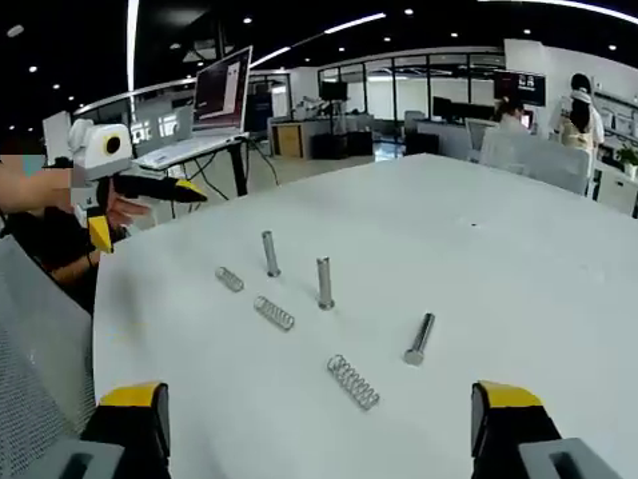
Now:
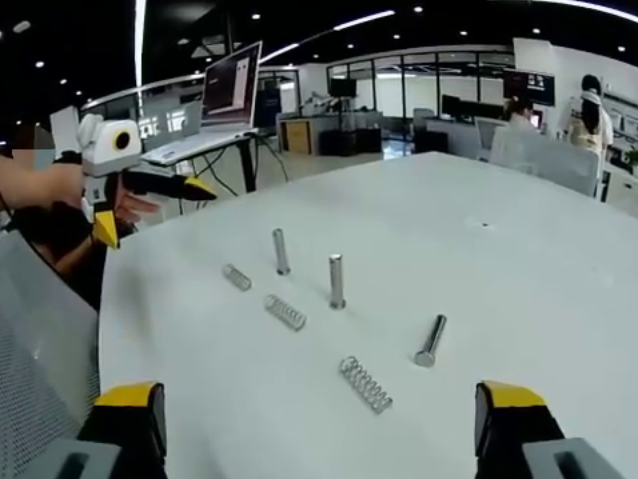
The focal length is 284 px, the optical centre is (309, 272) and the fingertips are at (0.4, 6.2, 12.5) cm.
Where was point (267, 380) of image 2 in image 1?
[258, 380]
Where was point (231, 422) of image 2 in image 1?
[224, 421]
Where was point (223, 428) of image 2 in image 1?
[221, 427]
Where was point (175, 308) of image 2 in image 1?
[168, 311]
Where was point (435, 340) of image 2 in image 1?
[423, 338]
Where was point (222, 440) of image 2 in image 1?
[220, 439]
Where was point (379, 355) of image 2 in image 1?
[368, 354]
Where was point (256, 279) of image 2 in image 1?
[248, 280]
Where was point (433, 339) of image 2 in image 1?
[422, 337]
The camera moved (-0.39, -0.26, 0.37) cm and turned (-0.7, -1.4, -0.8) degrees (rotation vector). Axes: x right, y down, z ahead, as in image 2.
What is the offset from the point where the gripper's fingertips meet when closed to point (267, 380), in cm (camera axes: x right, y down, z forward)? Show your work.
Same point in image 1: (258, 380)
Lens distortion: small
Corrected for the turn = (258, 380) rotated by (0.7, 1.4, 0.8) degrees = (264, 375)
Disparity in y = 375 - 380 = -5 px, too small to triangulate
Depth by eye ~ 22.5 cm
Right of the camera ~ -3.6 cm
Down from the camera ~ 9.1 cm
Offset = (right, down, depth) - fingertips = (-3.6, 9.1, 22.5) - (0.4, 6.2, 12.5) = (-4.0, 2.9, 10.0) cm
Between the fingers? no
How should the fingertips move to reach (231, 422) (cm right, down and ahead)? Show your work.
Same point in image 1: (224, 421)
Lens distortion: too large to triangulate
Depth by eye ~ 18.9 cm
Right of the camera ~ -6.0 cm
Down from the camera ~ 11.4 cm
Offset = (right, down, depth) - fingertips = (-6.0, 11.4, 18.9) - (0.4, 6.2, 12.5) = (-6.4, 5.2, 6.4) cm
Between the fingers? no
